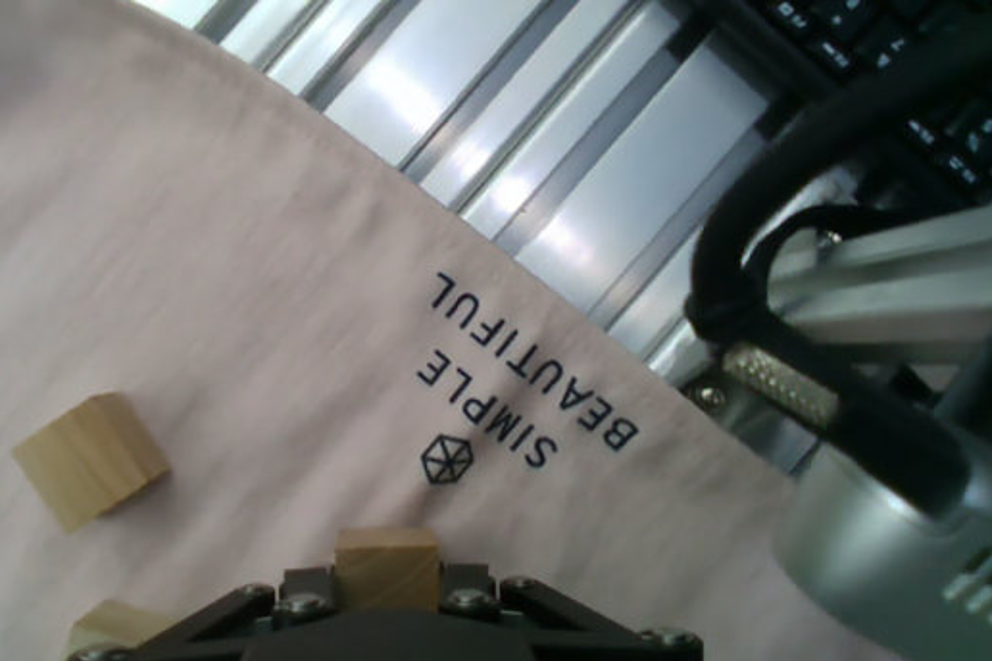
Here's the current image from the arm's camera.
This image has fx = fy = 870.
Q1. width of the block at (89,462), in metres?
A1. about 0.036 metres

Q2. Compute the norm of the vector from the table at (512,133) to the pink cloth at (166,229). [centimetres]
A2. about 11.8 centimetres

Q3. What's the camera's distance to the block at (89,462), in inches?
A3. about 10.0 inches

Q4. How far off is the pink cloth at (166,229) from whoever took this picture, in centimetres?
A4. about 28.2 centimetres

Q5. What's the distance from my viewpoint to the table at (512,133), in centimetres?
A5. about 28.9 centimetres

